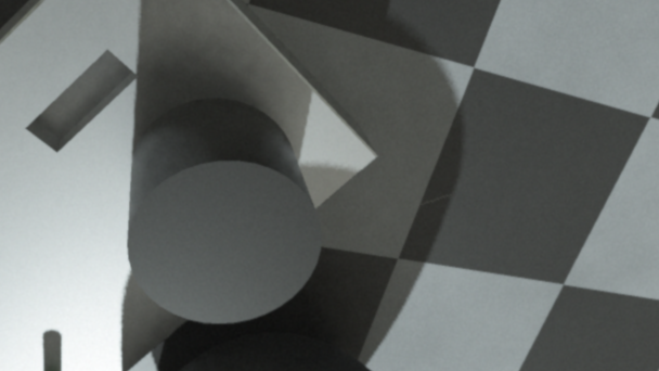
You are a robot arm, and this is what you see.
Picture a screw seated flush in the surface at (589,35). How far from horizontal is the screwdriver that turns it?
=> Around 90°
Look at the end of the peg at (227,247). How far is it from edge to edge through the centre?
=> Around 3.6 cm
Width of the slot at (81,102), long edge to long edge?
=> Around 0.8 cm
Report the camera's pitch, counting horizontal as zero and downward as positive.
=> Around 60°
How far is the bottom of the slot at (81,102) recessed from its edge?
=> Around 0.7 cm
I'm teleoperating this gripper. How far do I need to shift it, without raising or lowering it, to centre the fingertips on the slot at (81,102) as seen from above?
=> Around 4.0 cm
